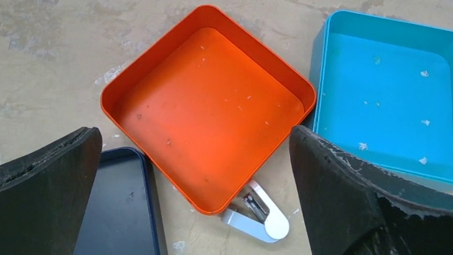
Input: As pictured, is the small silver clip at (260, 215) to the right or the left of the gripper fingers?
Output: right
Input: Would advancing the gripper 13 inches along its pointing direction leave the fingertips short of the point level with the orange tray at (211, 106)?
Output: no
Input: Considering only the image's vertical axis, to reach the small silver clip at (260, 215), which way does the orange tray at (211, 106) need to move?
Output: down
